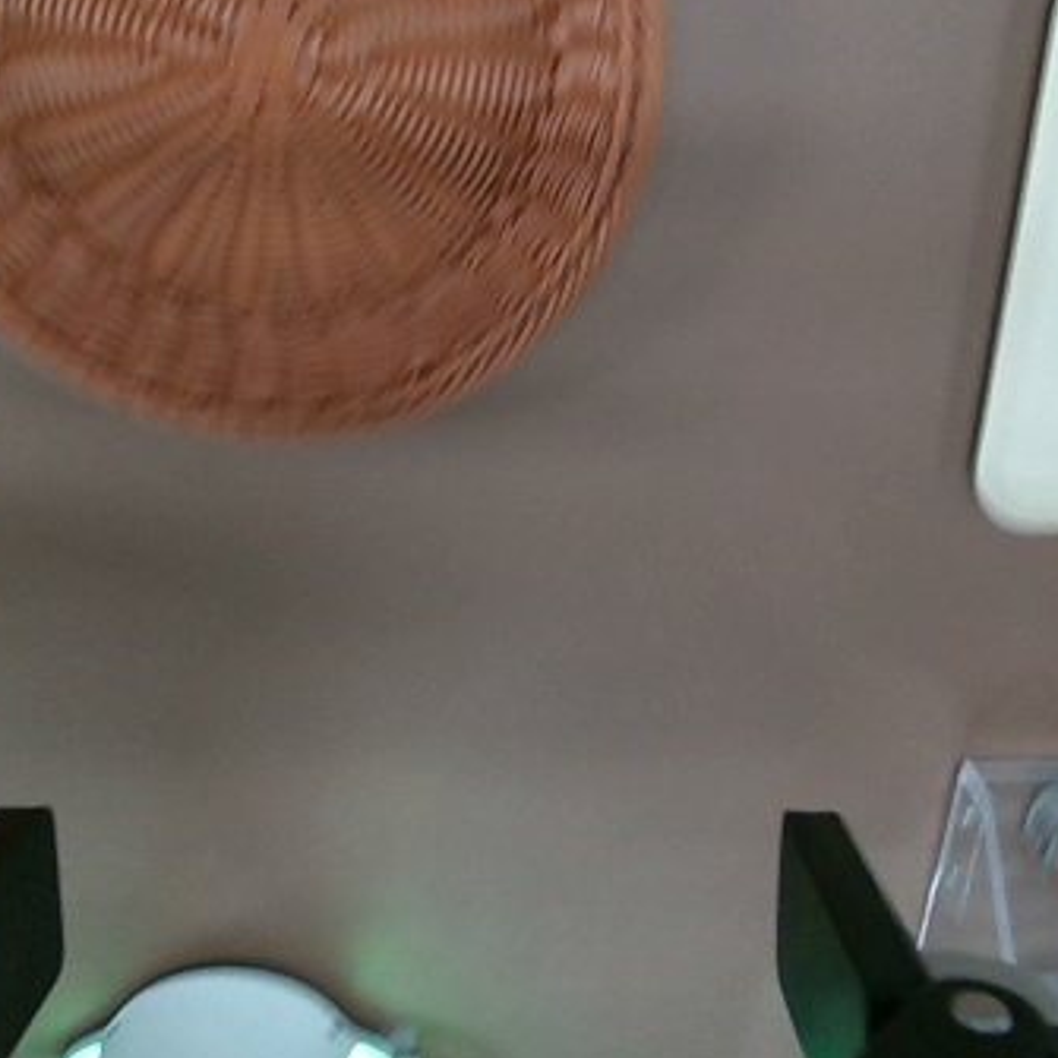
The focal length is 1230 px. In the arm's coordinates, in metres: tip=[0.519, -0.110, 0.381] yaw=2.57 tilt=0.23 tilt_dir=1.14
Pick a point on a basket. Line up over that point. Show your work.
Basket: pixel (247, 1)
Going straight down, the gripper lands at: (453, 223)
Gap right in the picture ≈ -0.075 m
Gap up in the picture ≈ 0.087 m
Picture right, in the arm's axes = (cos(yaw), sin(yaw)) = (cos(2.57), sin(2.57)) = (-0.841, 0.541)
Picture up, in the arm's axes = (-sin(yaw), cos(yaw)) = (-0.541, -0.841)
Move = gap right × picture right + gap up × picture up = -0.075 × (-0.841, 0.541) + 0.087 × (-0.541, -0.841) = (0.016, -0.114) m
New position = tip + move = (0.519, -0.110) + (0.016, -0.114) = (0.535, -0.224) m
Length of the move = √(0.016² + (-0.114)²) = 0.115 m
Lined up before the move (within 0.02 m)? 0.115 ≥ 0.02, so no
